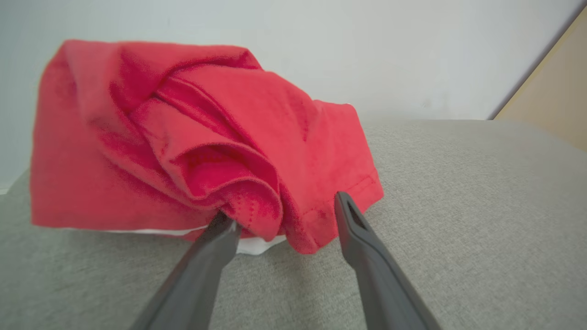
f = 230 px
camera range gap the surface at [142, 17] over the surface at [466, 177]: 12.3 cm
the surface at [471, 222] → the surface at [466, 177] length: 6.1 cm
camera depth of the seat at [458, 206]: 16.2 cm
